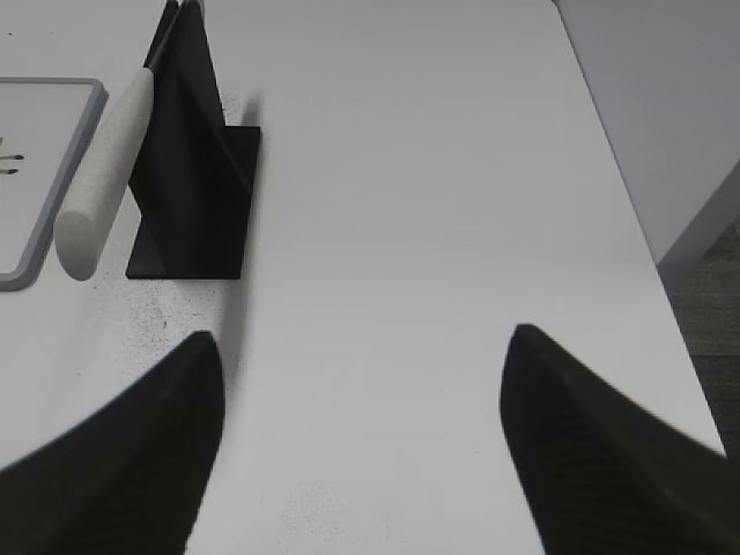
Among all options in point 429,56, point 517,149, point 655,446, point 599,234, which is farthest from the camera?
point 429,56

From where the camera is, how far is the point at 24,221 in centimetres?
41.7

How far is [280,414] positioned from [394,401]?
70 millimetres

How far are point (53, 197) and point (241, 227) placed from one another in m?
0.14

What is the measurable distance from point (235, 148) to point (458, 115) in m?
0.20

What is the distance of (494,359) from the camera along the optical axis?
0.37 metres

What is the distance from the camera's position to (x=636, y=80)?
0.45 metres

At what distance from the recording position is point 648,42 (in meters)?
0.44

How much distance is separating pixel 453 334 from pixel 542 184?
16.2cm

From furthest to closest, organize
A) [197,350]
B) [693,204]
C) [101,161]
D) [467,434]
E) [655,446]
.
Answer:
[693,204] > [467,434] > [101,161] > [197,350] > [655,446]

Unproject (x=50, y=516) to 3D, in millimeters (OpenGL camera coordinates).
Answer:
(-36, -29, -64)

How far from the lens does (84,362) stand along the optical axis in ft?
1.18

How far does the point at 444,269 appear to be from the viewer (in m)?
0.41

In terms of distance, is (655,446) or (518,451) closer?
(655,446)

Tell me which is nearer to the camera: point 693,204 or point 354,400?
point 354,400

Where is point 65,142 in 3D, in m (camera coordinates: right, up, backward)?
(-0.250, 0.092, -0.466)

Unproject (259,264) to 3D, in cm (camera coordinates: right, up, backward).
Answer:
(-8.1, -0.6, -40.8)

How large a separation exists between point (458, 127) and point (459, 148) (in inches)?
1.03

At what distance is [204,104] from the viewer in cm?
40.0

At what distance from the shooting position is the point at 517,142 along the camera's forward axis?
489 mm

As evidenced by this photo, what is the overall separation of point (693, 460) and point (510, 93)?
0.50 meters

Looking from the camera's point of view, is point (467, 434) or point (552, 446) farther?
point (467, 434)

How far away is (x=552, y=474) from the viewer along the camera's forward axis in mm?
94
